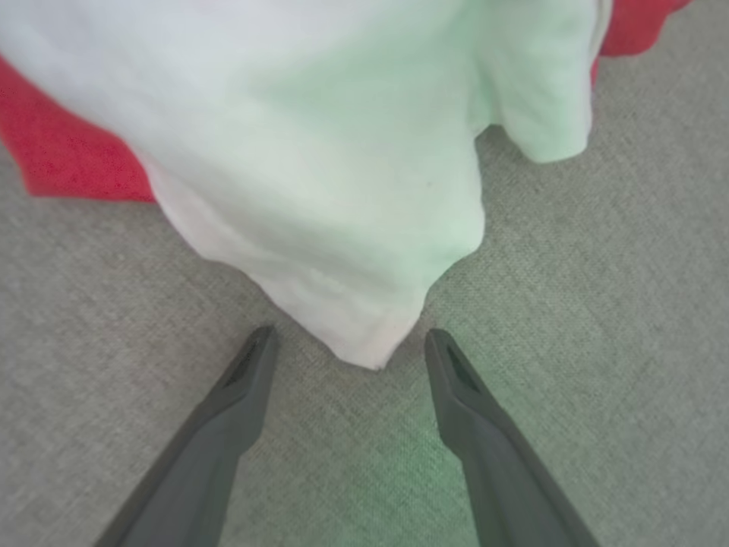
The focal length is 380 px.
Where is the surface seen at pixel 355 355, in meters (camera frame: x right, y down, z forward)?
(-0.003, 0.022, 0.099)

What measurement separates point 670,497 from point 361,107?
168 mm

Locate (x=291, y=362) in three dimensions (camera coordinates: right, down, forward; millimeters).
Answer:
(-20, 24, 99)

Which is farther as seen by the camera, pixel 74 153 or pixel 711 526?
pixel 711 526

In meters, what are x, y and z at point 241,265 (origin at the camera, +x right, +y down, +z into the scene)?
(-0.029, -0.002, 0.087)

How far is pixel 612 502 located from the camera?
126 mm

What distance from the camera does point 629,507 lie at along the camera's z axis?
12.8cm

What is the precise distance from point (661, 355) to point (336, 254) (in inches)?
4.96

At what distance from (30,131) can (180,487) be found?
0.074 m

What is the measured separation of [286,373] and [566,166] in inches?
4.23

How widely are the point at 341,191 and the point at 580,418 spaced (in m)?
0.110

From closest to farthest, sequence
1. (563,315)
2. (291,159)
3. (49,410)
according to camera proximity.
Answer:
(291,159)
(49,410)
(563,315)

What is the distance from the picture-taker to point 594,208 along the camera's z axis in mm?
125

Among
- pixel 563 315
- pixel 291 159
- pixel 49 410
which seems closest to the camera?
pixel 291 159

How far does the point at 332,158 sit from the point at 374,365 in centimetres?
5.8

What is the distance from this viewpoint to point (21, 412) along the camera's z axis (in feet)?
0.277

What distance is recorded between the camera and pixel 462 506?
0.367ft

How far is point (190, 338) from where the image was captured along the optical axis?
9.3cm

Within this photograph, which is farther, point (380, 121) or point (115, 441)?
point (115, 441)

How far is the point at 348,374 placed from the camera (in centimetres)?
10.3

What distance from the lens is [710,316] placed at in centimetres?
14.1

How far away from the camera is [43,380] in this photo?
8.5 centimetres

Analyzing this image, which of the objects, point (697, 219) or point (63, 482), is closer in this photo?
point (63, 482)
